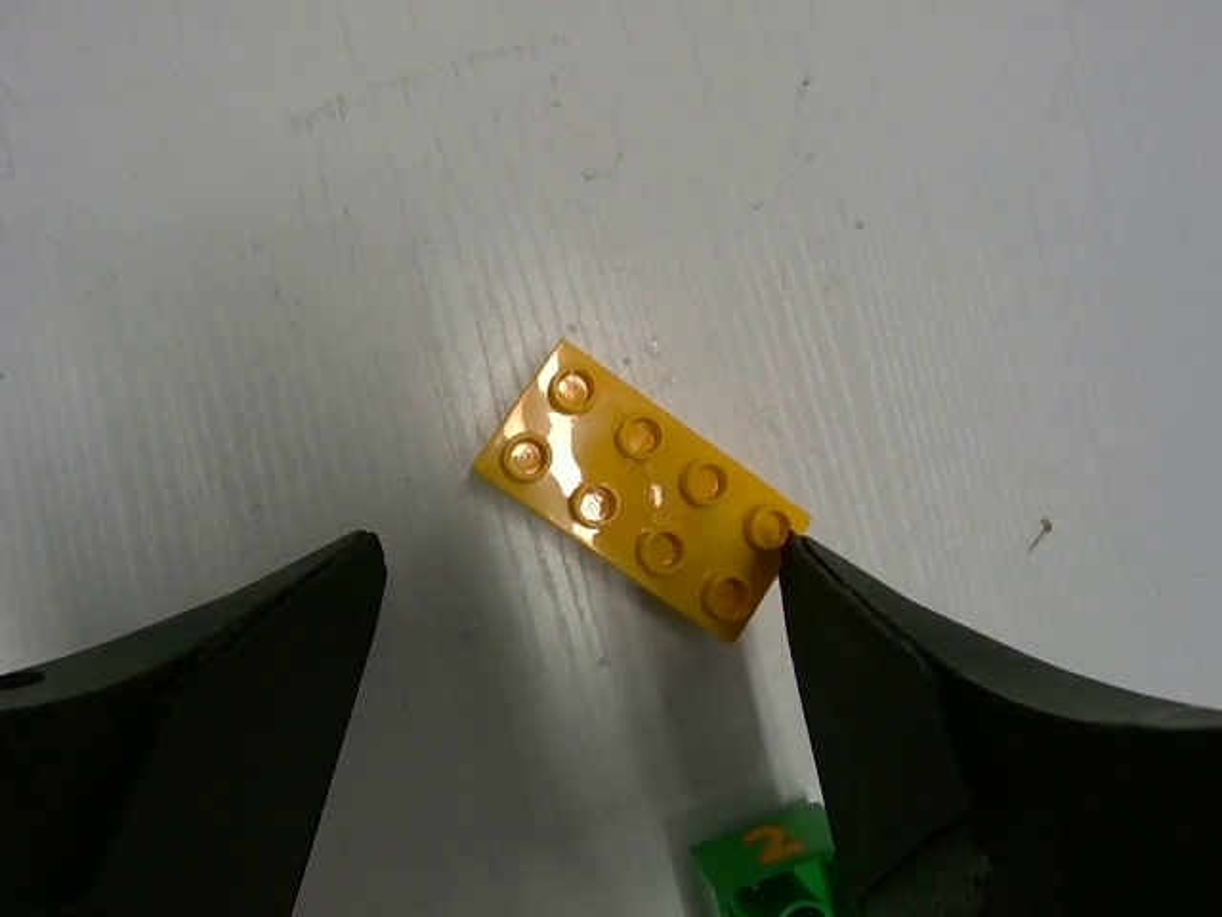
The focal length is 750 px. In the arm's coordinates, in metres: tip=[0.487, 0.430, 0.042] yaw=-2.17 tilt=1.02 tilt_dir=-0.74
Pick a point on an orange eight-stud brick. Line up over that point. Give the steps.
Orange eight-stud brick: at (640, 512)
Where the gripper would land: (580, 553)
Gap right in the image ≈ 0.011 m
Gap up in the image ≈ 0.009 m
Image right, in the arm's axes = (cos(yaw), sin(yaw)) = (cos(-2.17), sin(-2.17)) = (-0.564, -0.826)
Image up, in the arm's axes = (-sin(yaw), cos(yaw)) = (0.826, -0.564)
Move = gap right × image right + gap up × image up = 0.011 × (-0.564, -0.826) + 0.009 × (0.826, -0.564) = (0.001, -0.014) m
Goal = tip + move = (0.487, 0.430) + (0.001, -0.014) = (0.488, 0.416) m
Length of the move = √(0.001² + (-0.014)²) = 0.014 m
Lined up before the move (within 0.02 m)? 0.014 < 0.02, so yes
